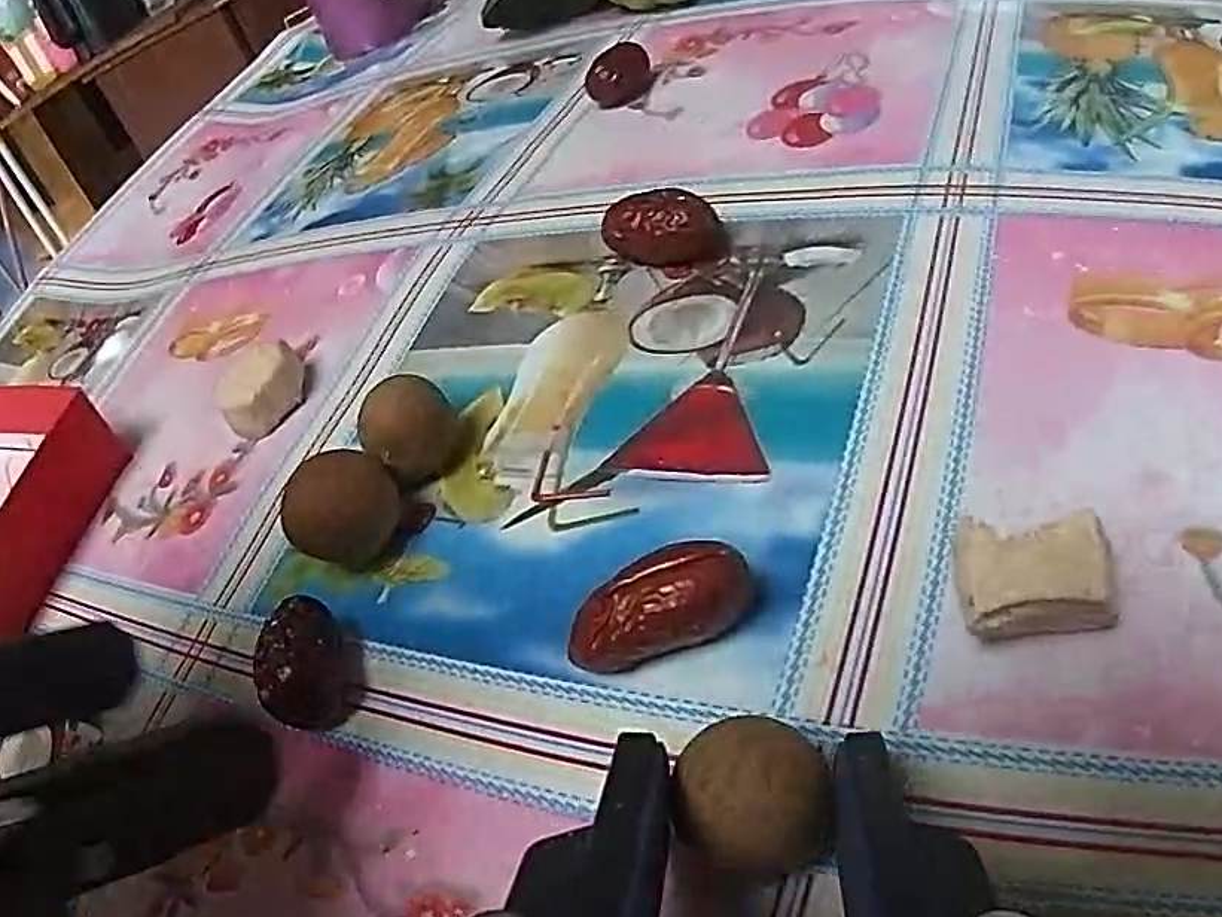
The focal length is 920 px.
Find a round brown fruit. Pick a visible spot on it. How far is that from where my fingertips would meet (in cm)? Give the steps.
Where the fingertips would meet: pixel (757, 774), depth ~ 12.9 cm
Round brown fruit: pixel (750, 794), depth ~ 11.2 cm
Forward = object depth - fingertip depth = 11.2 - 12.9 = -1.7 cm
Right of the fingertips ~ -0.1 cm
Down from the fingertips ~ -0.2 cm
Straight-line distance = sqrt(forward**2 + right**2 + down**2) = sqrt((-1.7)**2 + (-0.1)**2 + (-0.2)**2) = 1.7 cm
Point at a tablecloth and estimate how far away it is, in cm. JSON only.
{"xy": [1209, 441], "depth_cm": 15.0}
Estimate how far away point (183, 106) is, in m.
1.28
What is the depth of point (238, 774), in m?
0.12
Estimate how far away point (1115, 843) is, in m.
0.11
